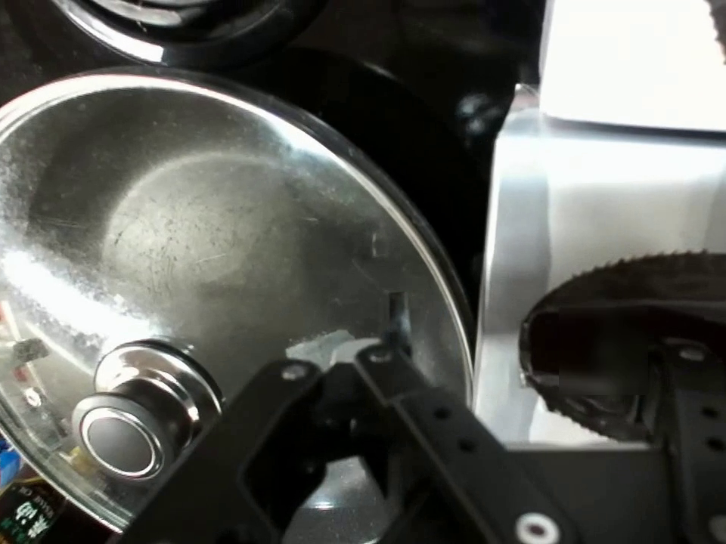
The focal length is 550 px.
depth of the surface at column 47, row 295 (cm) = 31.5
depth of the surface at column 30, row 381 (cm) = 32.5
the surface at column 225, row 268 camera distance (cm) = 31.5
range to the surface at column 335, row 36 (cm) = 26.6
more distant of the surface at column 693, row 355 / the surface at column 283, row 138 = surface at column 283, row 138
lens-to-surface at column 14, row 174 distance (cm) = 26.6
